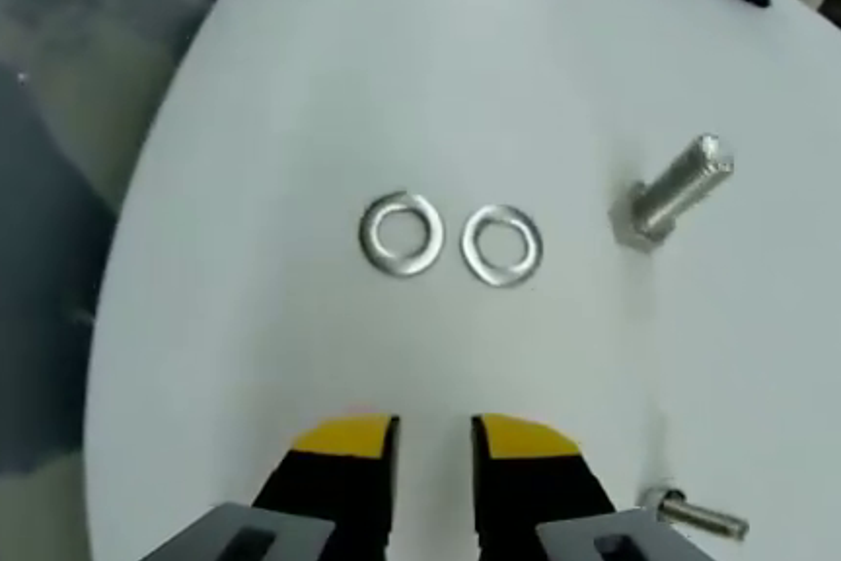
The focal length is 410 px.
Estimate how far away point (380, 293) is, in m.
0.16
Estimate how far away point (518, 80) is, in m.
0.21
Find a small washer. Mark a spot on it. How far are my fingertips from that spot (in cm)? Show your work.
Where the fingertips would meet: pixel (432, 423), depth ≈ 12.5 cm
Small washer: pixel (499, 275), depth ≈ 16.7 cm
Forward = object depth - fingertip depth = 16.7 - 12.5 = 4.2 cm
Right of the fingertips ≈ 2.8 cm
Down from the fingertips ≈ -4.5 cm
Total distance = √(forward² + right² + down²) = √(4.2² + 2.8² + (-4.5)²) = 6.8 cm
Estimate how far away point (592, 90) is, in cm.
20.8
